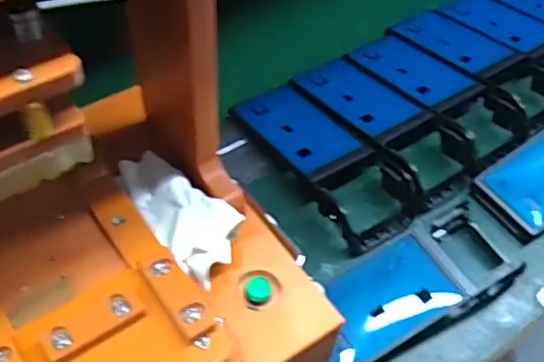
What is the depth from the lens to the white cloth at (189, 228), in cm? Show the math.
Opposite edges: (118, 165), (231, 259)
Actual span across the line of sight ≈ 9.9 cm
Span in the image = √((231 − 118)² + (259 − 165)²) = 147 px
Focal length ≈ 620 px
Distance from the camera = focal length × actual span ÷ span in the image = 620 × 9.9 ÷ 147 = 41.8 cm
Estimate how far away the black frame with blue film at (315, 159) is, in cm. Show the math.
Opposite edges: (271, 90), (397, 229)
Actual span across the line of sight ≈ 18.3 cm
Span in the image = √((397 − 271)² + (229 − 90)²) = 188 px
Distance from the camera = focal length × actual span ÷ span in the image = 620 × 18.3 ÷ 188 = 60.4 cm
